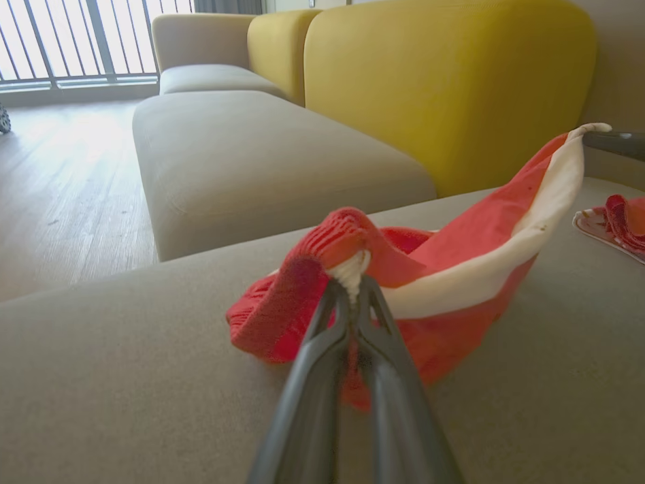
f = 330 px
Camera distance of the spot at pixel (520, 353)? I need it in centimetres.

Looks like 23.8cm.

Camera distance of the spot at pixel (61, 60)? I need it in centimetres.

Looks like 250.8cm.

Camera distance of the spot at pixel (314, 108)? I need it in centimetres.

Looks like 138.7cm.

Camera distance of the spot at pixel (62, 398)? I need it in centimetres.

Looks like 23.0cm.

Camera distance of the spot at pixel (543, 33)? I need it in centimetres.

Looks like 57.6cm.

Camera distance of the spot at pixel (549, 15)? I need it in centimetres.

Looks like 56.8cm.

